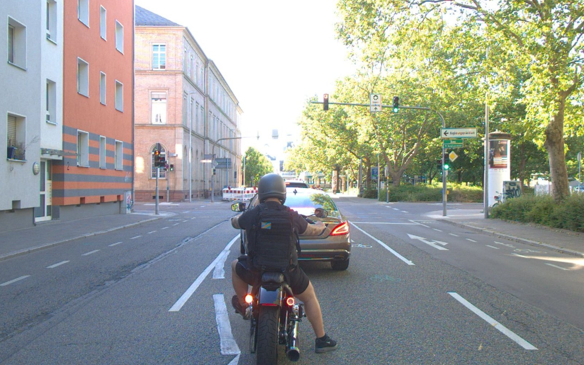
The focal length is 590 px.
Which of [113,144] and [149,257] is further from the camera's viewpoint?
[113,144]

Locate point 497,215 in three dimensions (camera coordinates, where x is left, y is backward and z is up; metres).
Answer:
(-9.03, -25.73, -1.39)

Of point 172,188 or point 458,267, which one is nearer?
point 458,267

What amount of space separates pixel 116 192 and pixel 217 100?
140 ft

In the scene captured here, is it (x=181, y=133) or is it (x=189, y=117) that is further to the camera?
(x=189, y=117)

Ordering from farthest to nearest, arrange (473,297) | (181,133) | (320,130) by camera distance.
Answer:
(320,130), (181,133), (473,297)

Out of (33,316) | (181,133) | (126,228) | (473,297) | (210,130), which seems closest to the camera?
(33,316)

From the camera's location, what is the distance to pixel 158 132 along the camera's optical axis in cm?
4833

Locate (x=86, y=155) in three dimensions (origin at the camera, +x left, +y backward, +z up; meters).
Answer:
(8.55, -24.63, 1.08)

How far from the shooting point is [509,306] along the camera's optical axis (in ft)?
25.0

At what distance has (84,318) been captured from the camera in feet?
23.2

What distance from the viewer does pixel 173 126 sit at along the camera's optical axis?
48273mm

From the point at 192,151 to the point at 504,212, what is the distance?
34.3 m

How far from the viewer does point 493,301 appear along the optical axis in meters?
7.86

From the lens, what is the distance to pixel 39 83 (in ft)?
65.0

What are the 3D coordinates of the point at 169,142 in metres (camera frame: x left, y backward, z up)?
(9.98, -48.34, 3.09)

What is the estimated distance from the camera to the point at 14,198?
17.9m

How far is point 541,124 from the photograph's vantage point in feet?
77.8

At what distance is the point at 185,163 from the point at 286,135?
29.8 feet

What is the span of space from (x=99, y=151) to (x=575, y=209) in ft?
62.4

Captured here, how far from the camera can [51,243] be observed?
15.4 meters

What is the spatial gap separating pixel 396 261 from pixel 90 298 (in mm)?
6130

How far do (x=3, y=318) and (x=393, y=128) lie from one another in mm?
47062
